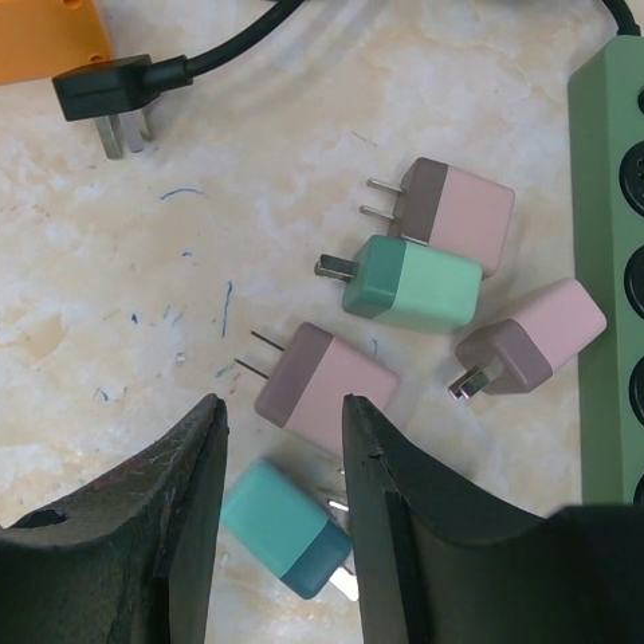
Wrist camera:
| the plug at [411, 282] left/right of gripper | right |
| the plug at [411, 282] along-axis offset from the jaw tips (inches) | 3 |
